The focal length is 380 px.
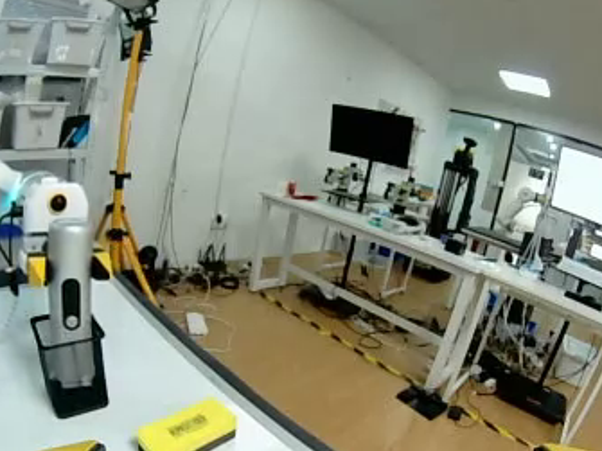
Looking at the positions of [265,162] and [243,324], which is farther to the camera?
[265,162]

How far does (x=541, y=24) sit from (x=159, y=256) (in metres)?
3.741

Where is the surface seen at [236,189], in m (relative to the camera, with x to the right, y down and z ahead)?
(-0.540, -0.309, 3.150)

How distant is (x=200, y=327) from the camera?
2.088 m

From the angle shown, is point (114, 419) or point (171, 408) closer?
point (114, 419)

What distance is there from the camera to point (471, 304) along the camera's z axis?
65.56 inches

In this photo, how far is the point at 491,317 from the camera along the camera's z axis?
2.239m

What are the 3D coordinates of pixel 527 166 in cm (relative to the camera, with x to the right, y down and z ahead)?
(338.7, -102.5, 498.8)

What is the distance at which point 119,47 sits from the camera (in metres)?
2.111

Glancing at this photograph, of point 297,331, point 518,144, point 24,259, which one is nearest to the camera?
point 24,259

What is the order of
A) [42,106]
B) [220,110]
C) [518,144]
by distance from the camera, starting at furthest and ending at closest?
1. [518,144]
2. [220,110]
3. [42,106]

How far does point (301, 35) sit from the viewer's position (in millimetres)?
3222

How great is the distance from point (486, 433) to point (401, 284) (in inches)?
80.16

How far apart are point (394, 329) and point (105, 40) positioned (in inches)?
101.88

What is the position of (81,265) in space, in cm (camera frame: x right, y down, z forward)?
(-22.0, 3.1, 33.4)

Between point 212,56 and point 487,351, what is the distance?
293.7 centimetres

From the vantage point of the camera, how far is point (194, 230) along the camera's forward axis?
2.929m

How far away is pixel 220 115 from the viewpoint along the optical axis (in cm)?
286.1

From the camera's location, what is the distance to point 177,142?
2.649 metres

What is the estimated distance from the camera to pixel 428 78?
198.45 inches

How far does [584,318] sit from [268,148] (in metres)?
2.753

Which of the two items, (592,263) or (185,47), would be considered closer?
(592,263)

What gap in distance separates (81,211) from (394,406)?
66.86 inches
